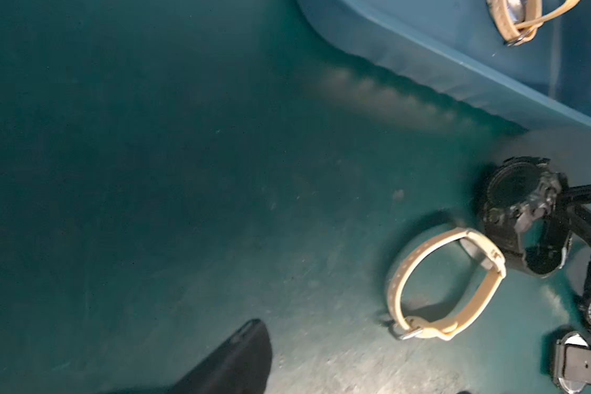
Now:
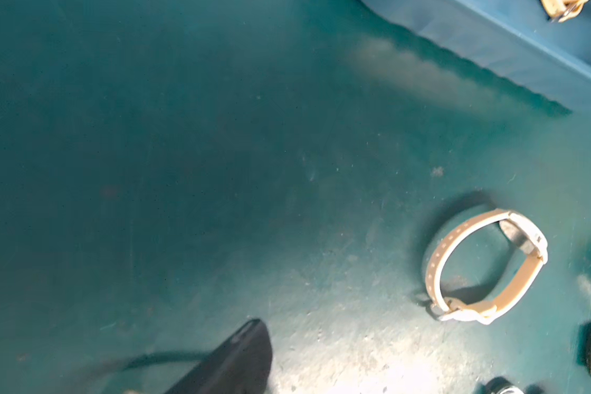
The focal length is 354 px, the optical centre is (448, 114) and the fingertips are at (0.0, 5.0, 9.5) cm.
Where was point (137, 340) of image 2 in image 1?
[92, 378]
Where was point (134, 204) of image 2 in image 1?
[89, 242]
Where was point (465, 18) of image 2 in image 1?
[415, 51]
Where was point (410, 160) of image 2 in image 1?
[371, 185]
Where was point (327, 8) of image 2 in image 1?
[288, 42]
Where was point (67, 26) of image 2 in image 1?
[21, 71]
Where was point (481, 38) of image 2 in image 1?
[434, 68]
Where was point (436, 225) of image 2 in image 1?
[397, 246]
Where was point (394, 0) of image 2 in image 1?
[349, 36]
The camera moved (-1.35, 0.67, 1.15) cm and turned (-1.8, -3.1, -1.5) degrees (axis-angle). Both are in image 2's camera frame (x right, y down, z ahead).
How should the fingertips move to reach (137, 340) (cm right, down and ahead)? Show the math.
Same point in image 1: (92, 378)
Lens distortion: small
With the camera's turn undone = (92, 378) rotated by (1.8, 3.1, 1.5) degrees = (129, 340)
Shift in x = 129 - 137 = -8 px, too small to triangulate
Depth by eye ~ 13.6 cm
Right of the camera ~ -12.0 cm
Down from the camera ~ 8.1 cm
Offset = (right, down, depth) - fingertips = (-12.0, 8.1, 13.6) - (0.0, 5.0, 9.5) = (-12.0, 3.1, 4.1) cm
Between the fingers? no
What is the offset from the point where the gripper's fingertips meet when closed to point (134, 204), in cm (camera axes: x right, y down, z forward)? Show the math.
Same point in image 1: (89, 242)
Lens distortion: small, but non-square pixels can throw off triangulation
Depth by eye ~ 14.1 cm
Right of the camera ~ -12.6 cm
Down from the camera ~ 3.3 cm
Offset = (right, down, depth) - fingertips = (-12.6, 3.3, 14.1) - (0.0, 5.0, 9.5) = (-12.6, -1.7, 4.6) cm
Between the fingers? no
